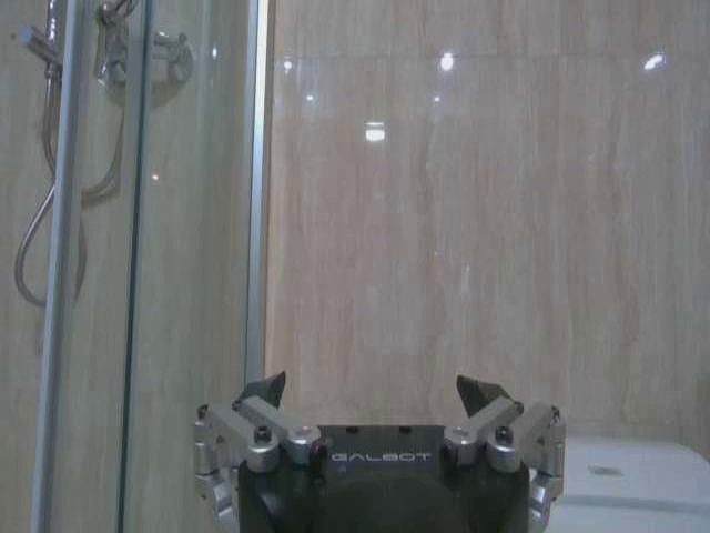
how much further back is the spot at pixel 417,121 compared to the spot at pixel 131,47
Around 36.5 cm
Which object, the spot at pixel 288,362 or the spot at pixel 82,368, has more distance to the camera?
The spot at pixel 288,362
is the spot at pixel 221,293 nearer to camera compared to the spot at pixel 639,90
Yes
Depth estimate for the spot at pixel 650,381, please.
Around 66.8 cm
Distance from the spot at pixel 639,90 to the spot at pixel 82,368?
Around 102.5 cm
